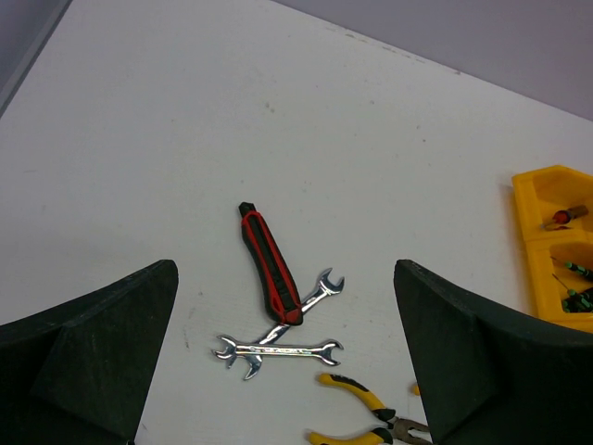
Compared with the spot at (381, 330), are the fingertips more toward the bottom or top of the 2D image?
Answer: top
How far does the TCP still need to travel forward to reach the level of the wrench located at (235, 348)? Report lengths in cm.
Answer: 6.2 cm
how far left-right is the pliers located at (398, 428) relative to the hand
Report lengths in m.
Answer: right 0.116 m
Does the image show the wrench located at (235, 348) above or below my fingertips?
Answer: below
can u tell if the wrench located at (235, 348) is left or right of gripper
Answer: left
